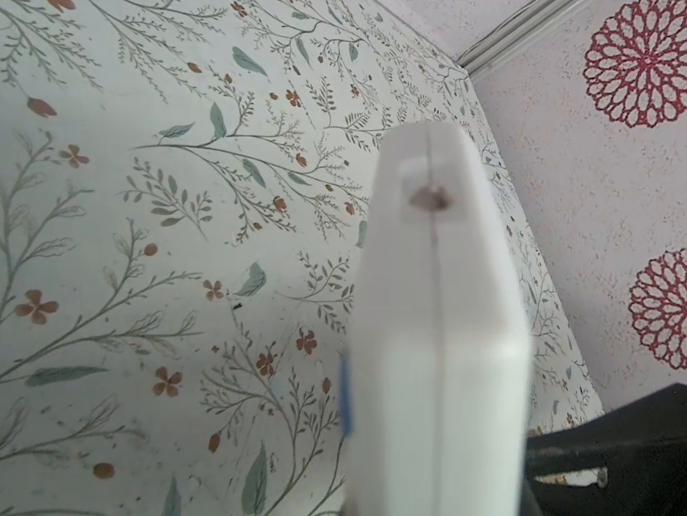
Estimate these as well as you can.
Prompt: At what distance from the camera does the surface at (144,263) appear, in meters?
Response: It's about 0.282 meters away.

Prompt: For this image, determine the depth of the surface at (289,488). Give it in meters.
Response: That's 0.290 meters.

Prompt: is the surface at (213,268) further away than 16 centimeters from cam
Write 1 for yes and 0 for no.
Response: 1

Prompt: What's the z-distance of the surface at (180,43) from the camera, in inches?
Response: It's roughly 14.2 inches from the lens.

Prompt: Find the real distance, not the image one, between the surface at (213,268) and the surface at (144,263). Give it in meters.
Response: I get 0.039 meters.

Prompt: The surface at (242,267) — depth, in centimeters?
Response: The surface at (242,267) sits about 32.5 centimeters away.

